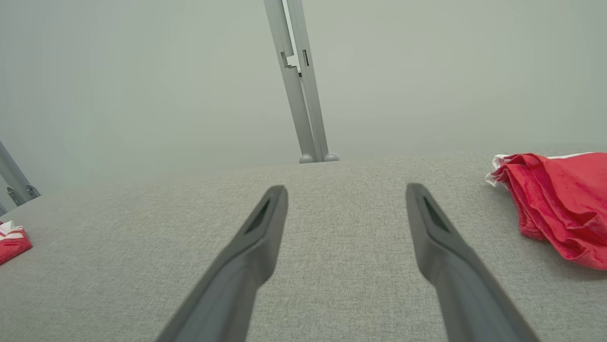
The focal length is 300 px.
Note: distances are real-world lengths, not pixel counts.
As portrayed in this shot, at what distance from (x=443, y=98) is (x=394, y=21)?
0.663ft

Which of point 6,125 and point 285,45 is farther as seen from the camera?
point 6,125

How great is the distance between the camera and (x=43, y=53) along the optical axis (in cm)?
83.5

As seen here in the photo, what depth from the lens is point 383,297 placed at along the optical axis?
0.765 feet

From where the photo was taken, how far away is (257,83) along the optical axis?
29.47 inches

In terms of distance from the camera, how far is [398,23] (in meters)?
0.601

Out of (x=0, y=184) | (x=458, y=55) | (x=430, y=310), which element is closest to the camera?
(x=430, y=310)

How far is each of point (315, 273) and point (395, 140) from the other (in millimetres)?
538

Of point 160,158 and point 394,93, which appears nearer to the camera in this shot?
point 394,93

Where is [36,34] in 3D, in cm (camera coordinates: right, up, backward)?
(-68.8, 35.1, -81.2)

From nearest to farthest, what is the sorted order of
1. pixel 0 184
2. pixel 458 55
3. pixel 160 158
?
pixel 458 55, pixel 160 158, pixel 0 184

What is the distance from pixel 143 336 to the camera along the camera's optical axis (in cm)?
25.6

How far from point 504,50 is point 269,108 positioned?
55.0 cm

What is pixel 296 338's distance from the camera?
224 millimetres

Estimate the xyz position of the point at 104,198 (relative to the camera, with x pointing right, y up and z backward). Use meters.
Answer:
(-0.326, -0.045, -0.523)

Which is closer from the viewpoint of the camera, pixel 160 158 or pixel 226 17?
pixel 226 17

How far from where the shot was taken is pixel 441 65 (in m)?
0.619

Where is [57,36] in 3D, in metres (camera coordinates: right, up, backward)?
(-0.625, 0.342, -0.803)

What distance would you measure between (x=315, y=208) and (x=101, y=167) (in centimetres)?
91.2

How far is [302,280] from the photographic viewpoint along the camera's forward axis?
0.267m

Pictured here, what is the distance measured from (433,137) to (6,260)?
784mm

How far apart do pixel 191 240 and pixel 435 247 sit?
0.323 metres

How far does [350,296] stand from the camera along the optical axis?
0.793 ft
